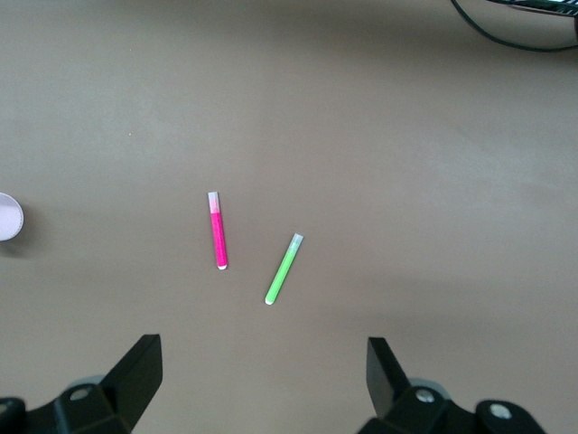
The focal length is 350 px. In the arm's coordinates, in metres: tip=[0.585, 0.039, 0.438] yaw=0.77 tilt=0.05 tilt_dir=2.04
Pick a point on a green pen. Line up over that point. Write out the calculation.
Green pen: pixel (284, 268)
Spot straight below the gripper: (278, 236)
Offset right in the picture ≈ 0.009 m
Offset up in the picture ≈ -0.054 m
Picture right, in the arm's axes = (cos(yaw), sin(yaw)) = (cos(0.77), sin(0.77)) = (0.718, 0.696)
Picture up, in the arm's axes = (-sin(yaw), cos(yaw)) = (-0.696, 0.718)
Move = offset right × picture right + offset up × picture up = 0.009 × (0.718, 0.696) + (-0.054) × (-0.696, 0.718) = (0.044, -0.033) m
Target = tip + move = (0.585, 0.039) + (0.044, -0.033) = (0.629, 0.006) m
Length of the move = √(0.044² + (-0.033)²) = 0.055 m
Lined up to begin with (within 0.02 m)? 0.055 ≥ 0.02, so no
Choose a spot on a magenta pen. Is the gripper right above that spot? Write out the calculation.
Magenta pen: pixel (218, 231)
Spot straight below the gripper: (278, 236)
Offset right in the picture ≈ -0.102 m
Offset up in the picture ≈ 0.013 m
Picture right, in the arm's axes = (cos(yaw), sin(yaw)) = (cos(0.77), sin(0.77)) = (0.718, 0.696)
Picture up, in the arm's axes = (-sin(yaw), cos(yaw)) = (-0.696, 0.718)
Move = offset right × picture right + offset up × picture up = -0.102 × (0.718, 0.696) + 0.013 × (-0.696, 0.718) = (-0.082, -0.062) m
Target = tip + move = (0.585, 0.039) + (-0.082, -0.062) = (0.503, -0.023) m
Length of the move = √((-0.082)² + (-0.062)²) = 0.103 m
Lined up (within 0.02 m)? 0.103 ≥ 0.02, so no
